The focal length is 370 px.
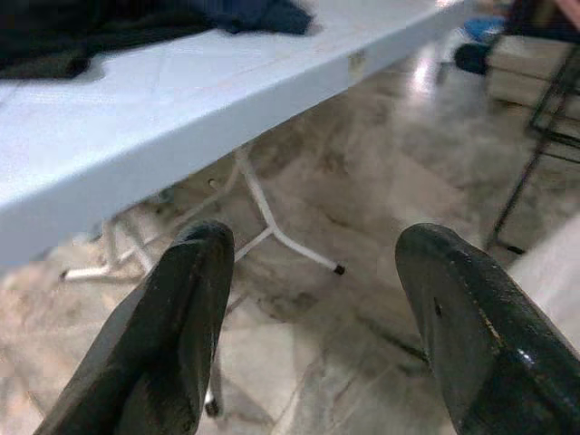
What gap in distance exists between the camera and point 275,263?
42.96 inches

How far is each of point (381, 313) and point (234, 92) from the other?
81.6 cm

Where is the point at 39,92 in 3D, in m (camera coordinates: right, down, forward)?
(-0.204, -0.099, 0.295)

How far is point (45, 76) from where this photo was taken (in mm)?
307

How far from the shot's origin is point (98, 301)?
0.981m

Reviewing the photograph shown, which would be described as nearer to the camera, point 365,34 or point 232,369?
point 365,34

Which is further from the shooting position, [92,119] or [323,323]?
[323,323]

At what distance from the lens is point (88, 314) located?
953mm

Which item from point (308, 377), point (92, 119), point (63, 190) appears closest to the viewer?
point (63, 190)

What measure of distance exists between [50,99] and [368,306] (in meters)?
0.875

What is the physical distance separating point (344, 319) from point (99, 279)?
0.687 metres

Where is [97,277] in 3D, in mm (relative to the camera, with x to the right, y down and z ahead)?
(-552, 173, 1035)

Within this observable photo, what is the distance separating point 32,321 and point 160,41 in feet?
2.924

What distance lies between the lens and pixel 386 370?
2.887ft

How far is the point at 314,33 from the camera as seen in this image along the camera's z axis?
1.372 ft

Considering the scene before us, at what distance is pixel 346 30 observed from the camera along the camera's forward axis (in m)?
0.435

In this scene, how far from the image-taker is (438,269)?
0.255 ft

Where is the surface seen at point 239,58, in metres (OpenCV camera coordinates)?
(-0.052, -0.153, 0.358)

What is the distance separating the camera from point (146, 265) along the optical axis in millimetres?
777

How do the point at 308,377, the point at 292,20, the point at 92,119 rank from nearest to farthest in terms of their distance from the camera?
the point at 92,119 < the point at 292,20 < the point at 308,377

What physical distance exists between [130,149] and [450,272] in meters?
0.224

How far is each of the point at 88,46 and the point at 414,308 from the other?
372 mm
